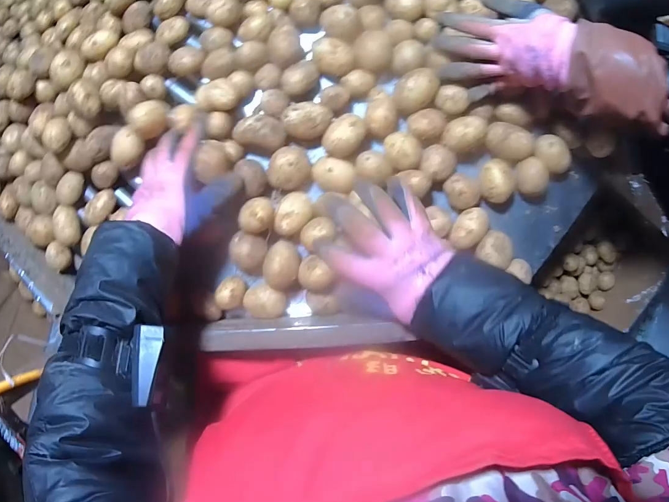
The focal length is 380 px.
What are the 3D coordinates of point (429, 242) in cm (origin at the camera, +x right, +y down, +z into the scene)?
(9.2, -0.9, 36.4)

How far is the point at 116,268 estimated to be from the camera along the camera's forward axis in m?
0.285

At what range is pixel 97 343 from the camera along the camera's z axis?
26.0 centimetres

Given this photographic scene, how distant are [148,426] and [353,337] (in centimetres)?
24.2

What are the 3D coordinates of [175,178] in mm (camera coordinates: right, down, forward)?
(-167, -78, 369)

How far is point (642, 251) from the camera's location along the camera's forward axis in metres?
0.650

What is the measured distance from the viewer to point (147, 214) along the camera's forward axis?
345mm

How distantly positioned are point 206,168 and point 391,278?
0.223 m

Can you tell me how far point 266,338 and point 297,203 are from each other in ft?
0.512

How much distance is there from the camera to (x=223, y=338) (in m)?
0.425

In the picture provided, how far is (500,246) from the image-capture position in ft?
1.393

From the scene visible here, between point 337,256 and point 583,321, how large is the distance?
0.824 feet

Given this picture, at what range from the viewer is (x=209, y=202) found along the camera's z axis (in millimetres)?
372

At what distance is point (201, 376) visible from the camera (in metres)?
0.467

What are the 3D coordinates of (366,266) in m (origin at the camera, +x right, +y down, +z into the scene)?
(0.032, 0.015, 0.376)

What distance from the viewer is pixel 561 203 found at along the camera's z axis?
0.442 meters
